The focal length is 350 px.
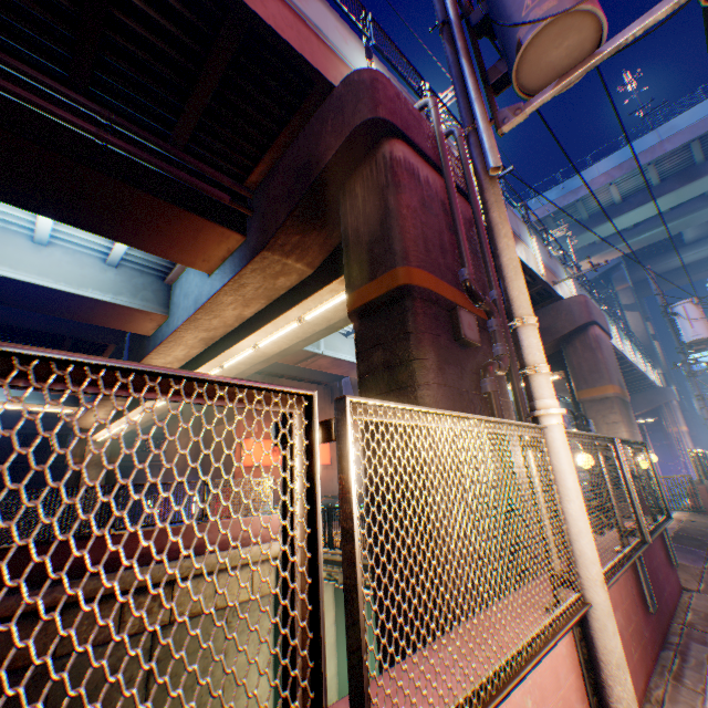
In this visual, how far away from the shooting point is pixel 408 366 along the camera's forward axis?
518 cm

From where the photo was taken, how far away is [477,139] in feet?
12.2

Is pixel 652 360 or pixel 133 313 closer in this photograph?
pixel 133 313

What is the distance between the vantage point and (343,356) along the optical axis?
1792 centimetres

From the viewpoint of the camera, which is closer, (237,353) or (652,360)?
(237,353)

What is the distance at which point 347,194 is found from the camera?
6.92 m

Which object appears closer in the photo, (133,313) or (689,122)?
(133,313)

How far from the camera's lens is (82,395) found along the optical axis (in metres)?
0.79

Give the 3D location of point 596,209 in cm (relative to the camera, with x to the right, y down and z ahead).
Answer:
(2294, -1364, 3344)

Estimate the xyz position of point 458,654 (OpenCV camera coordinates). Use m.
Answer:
(0.59, 1.70, 2.00)

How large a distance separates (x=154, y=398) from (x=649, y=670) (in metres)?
5.10

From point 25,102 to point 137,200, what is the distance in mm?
2044

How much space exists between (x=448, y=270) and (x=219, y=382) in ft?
19.7

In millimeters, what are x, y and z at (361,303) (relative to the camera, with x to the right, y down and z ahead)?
(122, -856, 6020)

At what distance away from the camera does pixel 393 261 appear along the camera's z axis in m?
5.67

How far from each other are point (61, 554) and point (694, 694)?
11539 millimetres

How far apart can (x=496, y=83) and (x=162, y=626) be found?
1329 cm

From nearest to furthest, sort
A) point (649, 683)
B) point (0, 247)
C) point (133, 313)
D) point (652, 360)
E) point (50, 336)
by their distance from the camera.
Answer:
point (649, 683) → point (0, 247) → point (133, 313) → point (50, 336) → point (652, 360)

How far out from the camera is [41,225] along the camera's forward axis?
9562 mm

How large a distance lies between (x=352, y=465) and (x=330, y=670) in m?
14.0

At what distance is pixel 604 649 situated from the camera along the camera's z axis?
7.35 ft

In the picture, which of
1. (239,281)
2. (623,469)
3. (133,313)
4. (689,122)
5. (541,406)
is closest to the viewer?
(541,406)

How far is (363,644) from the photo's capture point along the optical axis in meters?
1.05
